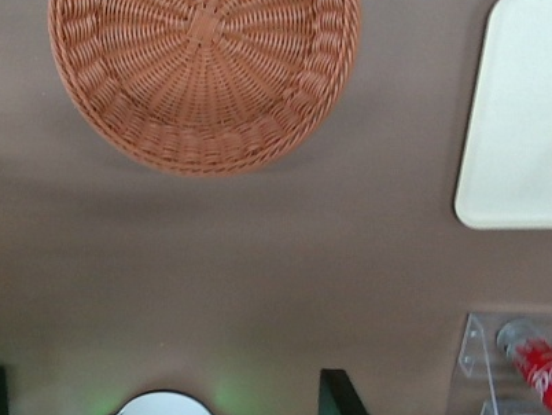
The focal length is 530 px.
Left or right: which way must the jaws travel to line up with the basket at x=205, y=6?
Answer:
right
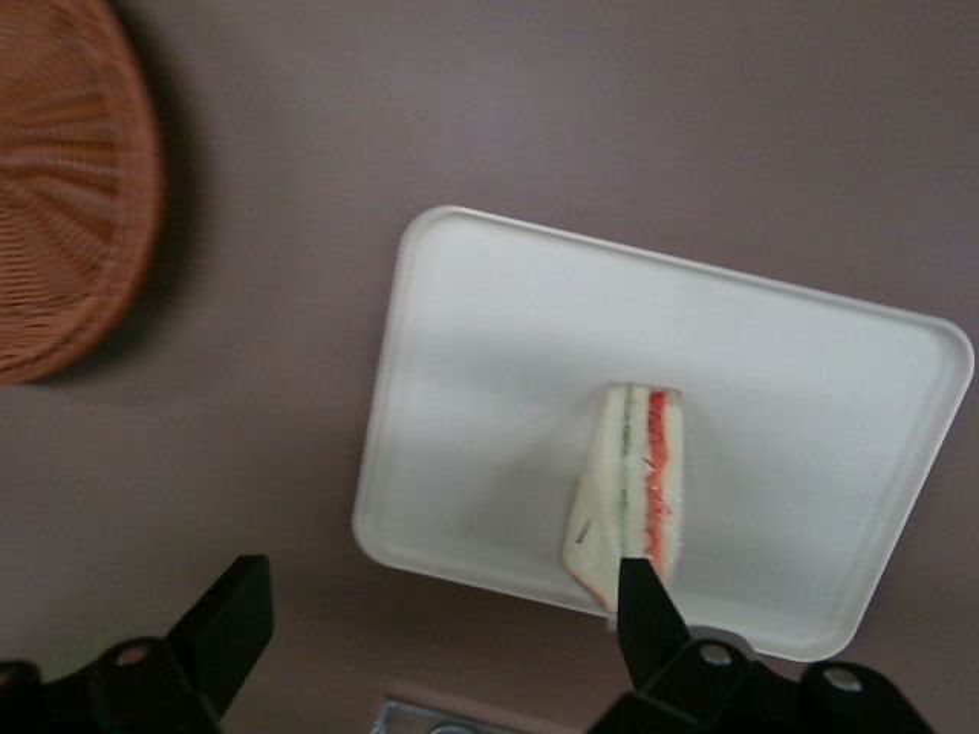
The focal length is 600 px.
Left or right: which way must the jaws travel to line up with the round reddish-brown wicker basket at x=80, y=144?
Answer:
left
